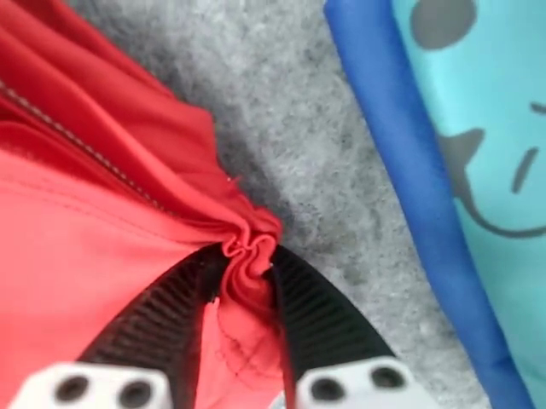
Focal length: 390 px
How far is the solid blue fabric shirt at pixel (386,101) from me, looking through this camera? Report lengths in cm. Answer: 8.7 cm
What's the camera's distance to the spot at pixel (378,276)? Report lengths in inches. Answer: 4.9 in
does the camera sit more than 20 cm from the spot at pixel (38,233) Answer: no
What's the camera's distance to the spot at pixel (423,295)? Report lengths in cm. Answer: 12.7 cm
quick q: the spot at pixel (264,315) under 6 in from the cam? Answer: yes
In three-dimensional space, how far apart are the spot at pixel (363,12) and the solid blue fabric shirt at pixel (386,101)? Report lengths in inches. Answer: 0.8 in
